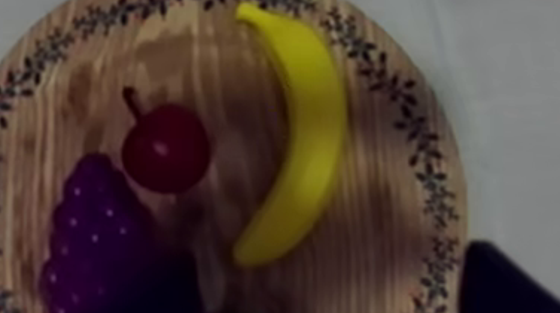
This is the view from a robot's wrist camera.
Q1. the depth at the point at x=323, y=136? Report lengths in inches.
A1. About 11.9 in from the camera.

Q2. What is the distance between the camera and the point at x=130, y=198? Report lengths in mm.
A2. The point at x=130, y=198 sits about 299 mm away.

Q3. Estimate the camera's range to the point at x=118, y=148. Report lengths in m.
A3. Looks like 0.325 m.

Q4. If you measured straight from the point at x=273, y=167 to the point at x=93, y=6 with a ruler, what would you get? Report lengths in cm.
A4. roughly 14.6 cm

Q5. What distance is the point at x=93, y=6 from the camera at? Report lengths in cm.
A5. 32.9 cm or so.

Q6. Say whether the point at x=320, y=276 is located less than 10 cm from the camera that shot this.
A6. No

